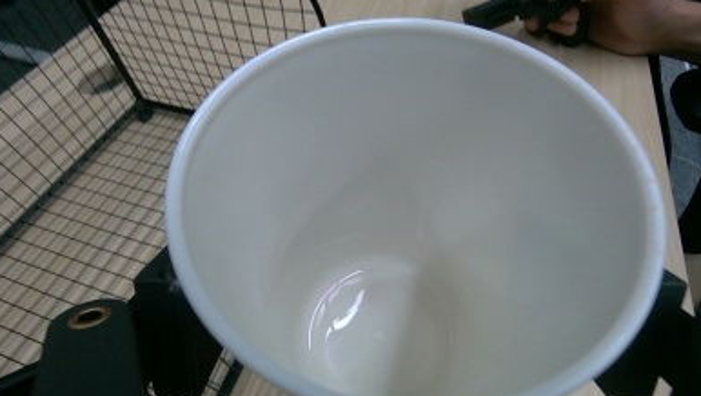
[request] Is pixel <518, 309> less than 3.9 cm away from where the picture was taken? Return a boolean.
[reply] False
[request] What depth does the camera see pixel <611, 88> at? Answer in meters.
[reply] 0.359 m.
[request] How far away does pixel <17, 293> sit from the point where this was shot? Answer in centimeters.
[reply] 26.1 cm.
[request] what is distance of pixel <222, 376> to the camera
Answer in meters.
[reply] 0.222 m.
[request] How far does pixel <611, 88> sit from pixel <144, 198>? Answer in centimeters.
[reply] 41.4 cm.
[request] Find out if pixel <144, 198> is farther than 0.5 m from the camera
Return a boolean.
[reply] False
